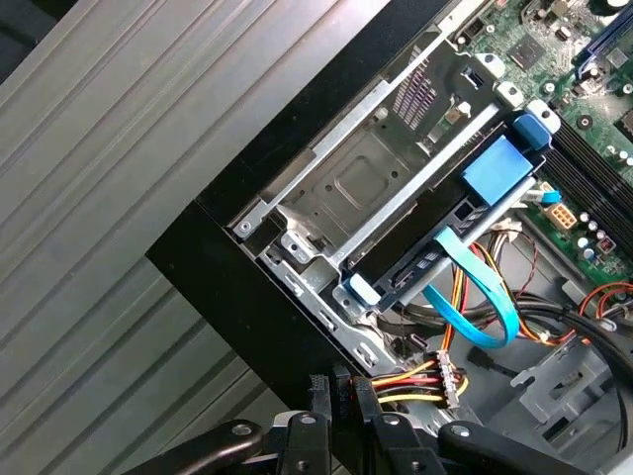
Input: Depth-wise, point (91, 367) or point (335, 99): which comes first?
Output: Point (335, 99).
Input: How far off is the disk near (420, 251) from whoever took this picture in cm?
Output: 18.6 cm.
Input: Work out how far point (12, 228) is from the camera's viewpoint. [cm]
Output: 37.1 cm.
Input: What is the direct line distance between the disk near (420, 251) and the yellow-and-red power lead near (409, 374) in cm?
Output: 5.6 cm.
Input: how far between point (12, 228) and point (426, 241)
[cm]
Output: 39.2 cm.
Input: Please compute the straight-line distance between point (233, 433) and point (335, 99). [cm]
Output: 13.3 cm.
